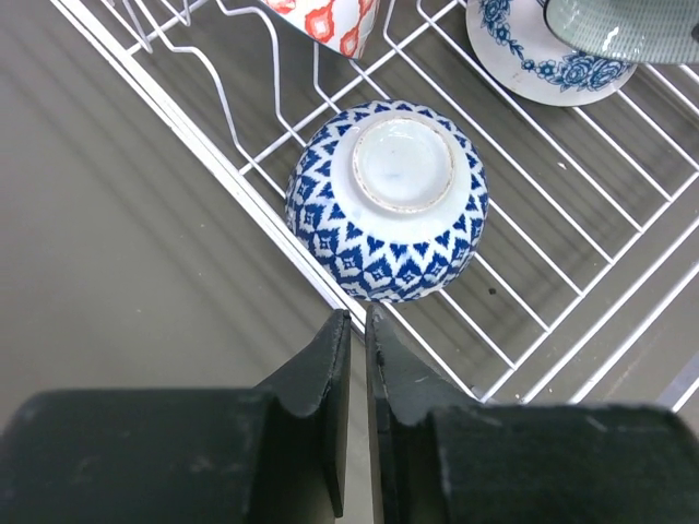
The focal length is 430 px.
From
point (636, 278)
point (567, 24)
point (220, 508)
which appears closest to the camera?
point (220, 508)

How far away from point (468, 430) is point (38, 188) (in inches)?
12.76

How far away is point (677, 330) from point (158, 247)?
335 mm

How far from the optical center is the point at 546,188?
284mm

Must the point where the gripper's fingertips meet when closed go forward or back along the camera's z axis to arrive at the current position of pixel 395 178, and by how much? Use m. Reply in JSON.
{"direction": "forward", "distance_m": 0.049}

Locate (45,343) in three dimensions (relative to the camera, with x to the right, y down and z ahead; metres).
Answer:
(-0.186, 0.049, 0.253)

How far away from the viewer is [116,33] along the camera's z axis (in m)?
0.29

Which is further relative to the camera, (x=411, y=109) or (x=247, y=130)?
(x=247, y=130)

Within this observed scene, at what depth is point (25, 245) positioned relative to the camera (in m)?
0.26

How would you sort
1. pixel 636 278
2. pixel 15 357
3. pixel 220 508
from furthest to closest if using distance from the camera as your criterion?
1. pixel 636 278
2. pixel 15 357
3. pixel 220 508

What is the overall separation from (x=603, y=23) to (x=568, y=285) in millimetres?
149

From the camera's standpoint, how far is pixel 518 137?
0.29 m

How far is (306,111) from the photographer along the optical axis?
0.28 m

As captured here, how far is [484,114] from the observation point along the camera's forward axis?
29.1 centimetres

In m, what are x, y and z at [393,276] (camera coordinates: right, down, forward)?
(0.019, 0.007, 0.211)

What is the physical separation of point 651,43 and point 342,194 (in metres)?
0.16

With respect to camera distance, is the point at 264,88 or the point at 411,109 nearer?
the point at 411,109

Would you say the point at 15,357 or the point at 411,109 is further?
the point at 15,357

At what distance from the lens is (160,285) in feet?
0.86

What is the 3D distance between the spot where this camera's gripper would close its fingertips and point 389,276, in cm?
6.5

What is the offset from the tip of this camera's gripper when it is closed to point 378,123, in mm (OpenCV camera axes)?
(10, -86, 55)

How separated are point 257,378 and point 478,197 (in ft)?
0.54

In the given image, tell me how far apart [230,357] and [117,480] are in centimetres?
23.7

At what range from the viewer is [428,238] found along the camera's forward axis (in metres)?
0.20

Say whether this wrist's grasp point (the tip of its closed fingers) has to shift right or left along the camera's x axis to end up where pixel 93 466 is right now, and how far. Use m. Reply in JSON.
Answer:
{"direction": "left", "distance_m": 0.020}

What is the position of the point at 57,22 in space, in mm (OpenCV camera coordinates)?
(-206, -166, 292)

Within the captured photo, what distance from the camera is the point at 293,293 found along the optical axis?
0.871 feet
